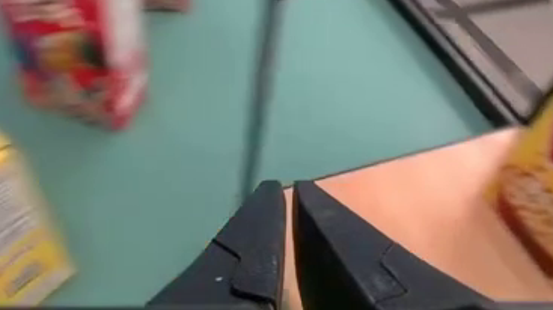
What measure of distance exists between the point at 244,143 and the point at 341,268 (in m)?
0.28

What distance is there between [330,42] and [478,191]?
0.19 metres

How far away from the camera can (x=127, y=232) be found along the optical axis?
29.5cm

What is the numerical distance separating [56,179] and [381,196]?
0.659 ft

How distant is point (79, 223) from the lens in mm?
294

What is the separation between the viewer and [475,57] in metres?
0.42

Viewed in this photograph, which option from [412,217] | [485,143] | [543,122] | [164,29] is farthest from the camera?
[164,29]

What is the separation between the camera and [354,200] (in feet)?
0.91

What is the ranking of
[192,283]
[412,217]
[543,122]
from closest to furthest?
1. [192,283]
2. [543,122]
3. [412,217]

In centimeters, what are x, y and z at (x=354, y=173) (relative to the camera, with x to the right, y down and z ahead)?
(4.5, 1.0, 28.9)

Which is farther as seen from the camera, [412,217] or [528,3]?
[528,3]

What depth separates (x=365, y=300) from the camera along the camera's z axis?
62 mm

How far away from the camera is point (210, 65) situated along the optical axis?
0.39m

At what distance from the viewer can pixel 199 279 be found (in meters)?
0.07

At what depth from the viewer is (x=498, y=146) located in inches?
12.47

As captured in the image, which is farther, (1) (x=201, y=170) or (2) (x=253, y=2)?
(2) (x=253, y=2)

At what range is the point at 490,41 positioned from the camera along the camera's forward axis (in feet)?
6.04

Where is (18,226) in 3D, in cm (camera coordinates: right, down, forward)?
(-11.1, 3.1, 20.8)

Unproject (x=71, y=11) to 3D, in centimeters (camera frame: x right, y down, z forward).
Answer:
(-11.4, -8.0, 26.3)

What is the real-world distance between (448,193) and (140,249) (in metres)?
0.18

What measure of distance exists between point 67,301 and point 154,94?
0.16m

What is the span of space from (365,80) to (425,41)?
81 millimetres

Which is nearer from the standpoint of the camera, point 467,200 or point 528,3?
point 467,200
